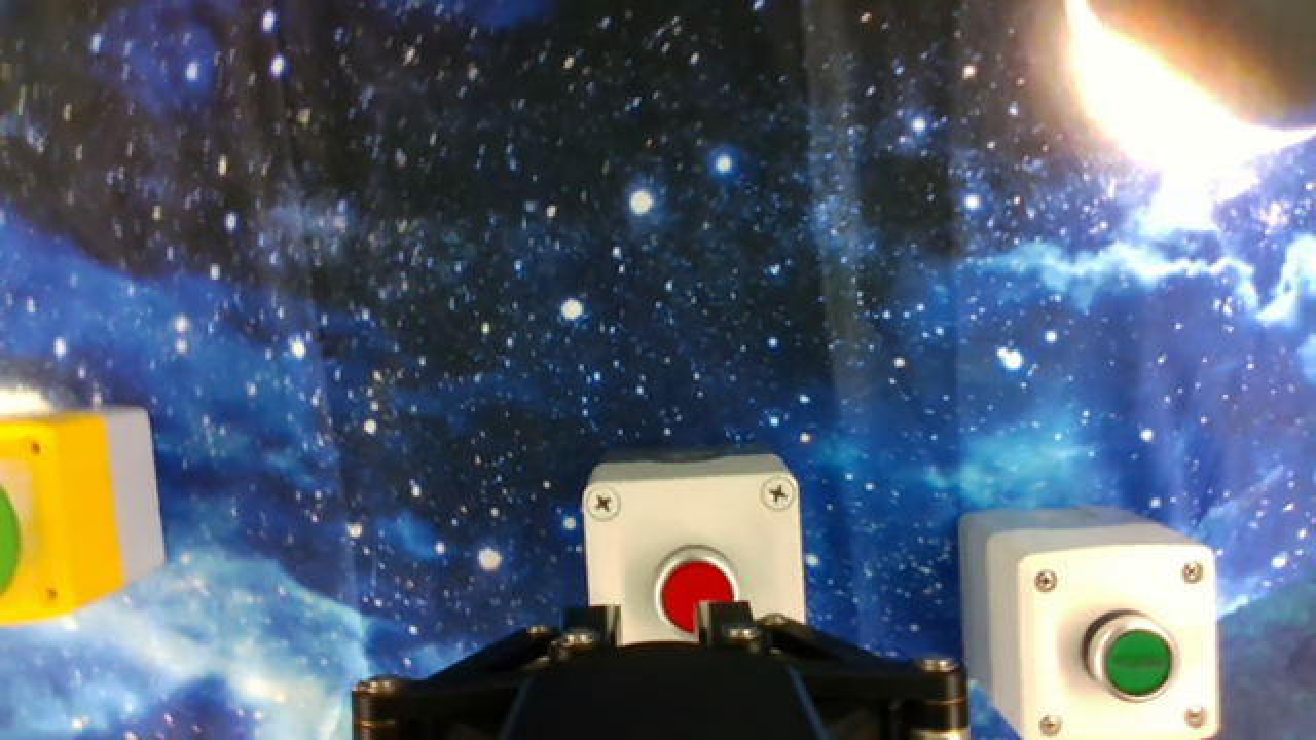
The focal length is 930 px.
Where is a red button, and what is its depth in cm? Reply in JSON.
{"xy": [696, 584], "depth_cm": 31.0}
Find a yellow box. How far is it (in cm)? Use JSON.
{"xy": [79, 494], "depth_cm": 35.0}
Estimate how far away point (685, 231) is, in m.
0.39
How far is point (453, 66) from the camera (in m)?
0.39
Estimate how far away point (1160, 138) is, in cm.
39.0
